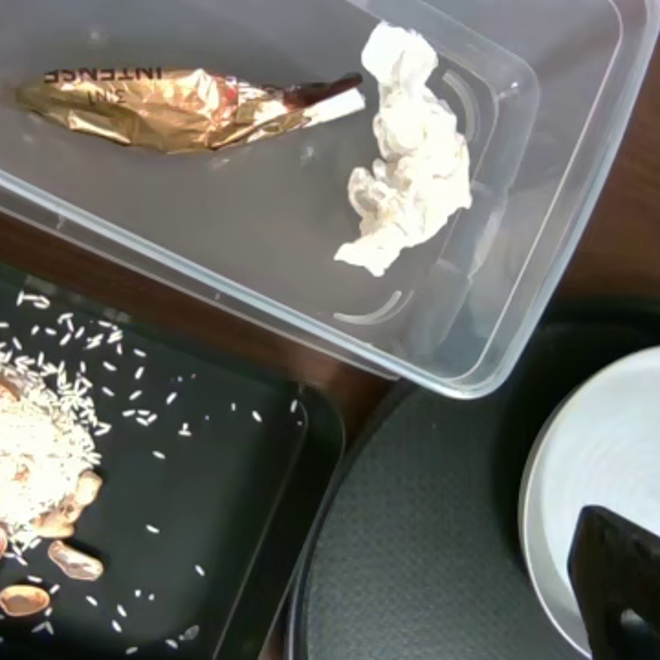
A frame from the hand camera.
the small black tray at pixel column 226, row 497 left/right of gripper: left
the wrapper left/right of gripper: left
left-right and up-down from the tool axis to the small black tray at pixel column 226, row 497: 0.03 metres to the left and 0.14 metres down
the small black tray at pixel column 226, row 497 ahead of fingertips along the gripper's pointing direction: 0.17 metres
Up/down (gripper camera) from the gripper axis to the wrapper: up
